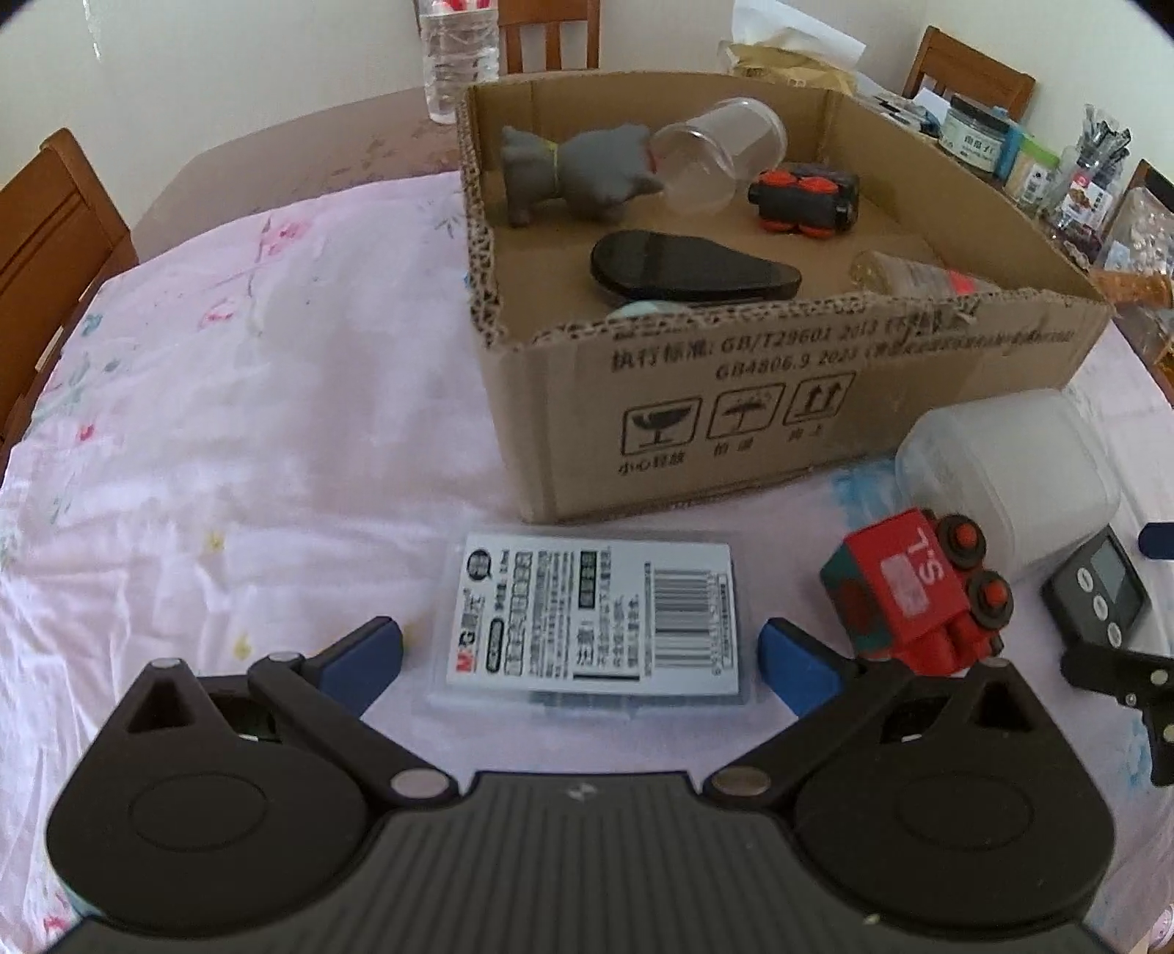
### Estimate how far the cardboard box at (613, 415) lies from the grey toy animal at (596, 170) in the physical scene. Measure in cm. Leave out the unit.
14.9

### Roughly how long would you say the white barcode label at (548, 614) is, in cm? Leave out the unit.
7.8

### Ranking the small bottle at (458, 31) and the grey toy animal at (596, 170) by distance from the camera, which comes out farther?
small bottle

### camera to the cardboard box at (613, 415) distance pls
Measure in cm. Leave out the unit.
12.7

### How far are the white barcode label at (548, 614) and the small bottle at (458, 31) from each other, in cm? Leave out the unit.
43.3

